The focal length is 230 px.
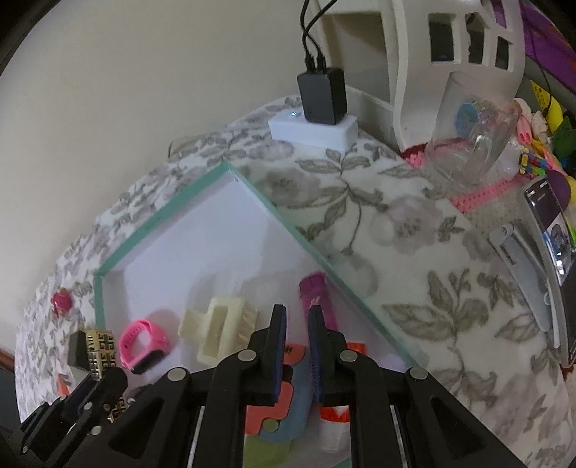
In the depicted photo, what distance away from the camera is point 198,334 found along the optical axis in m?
0.143

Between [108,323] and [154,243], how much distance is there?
0.392ft

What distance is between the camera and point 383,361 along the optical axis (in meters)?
0.128

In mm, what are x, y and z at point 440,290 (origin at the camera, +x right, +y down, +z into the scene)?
(118, 42, 145)

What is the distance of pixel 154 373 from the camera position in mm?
160

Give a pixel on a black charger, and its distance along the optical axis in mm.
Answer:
(322, 111), 239 mm

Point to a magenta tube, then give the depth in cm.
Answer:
[318, 298], 15.0 cm

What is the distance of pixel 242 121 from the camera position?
0.386 metres

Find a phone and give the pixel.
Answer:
(559,257)

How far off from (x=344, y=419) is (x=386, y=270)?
0.115m

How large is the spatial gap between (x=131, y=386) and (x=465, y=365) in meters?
0.302

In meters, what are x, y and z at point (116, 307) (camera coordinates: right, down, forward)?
(-0.216, 0.086, 0.217)

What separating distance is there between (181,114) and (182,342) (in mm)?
404

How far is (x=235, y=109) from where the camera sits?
0.413 m

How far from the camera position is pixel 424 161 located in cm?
22.9

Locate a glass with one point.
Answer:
[473, 145]

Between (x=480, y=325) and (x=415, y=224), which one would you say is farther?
(x=415, y=224)

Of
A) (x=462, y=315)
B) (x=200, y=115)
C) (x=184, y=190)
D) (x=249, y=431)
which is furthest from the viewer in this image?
(x=200, y=115)

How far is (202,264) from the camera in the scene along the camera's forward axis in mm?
216

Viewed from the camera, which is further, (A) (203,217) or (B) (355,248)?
(A) (203,217)

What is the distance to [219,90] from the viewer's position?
371 mm
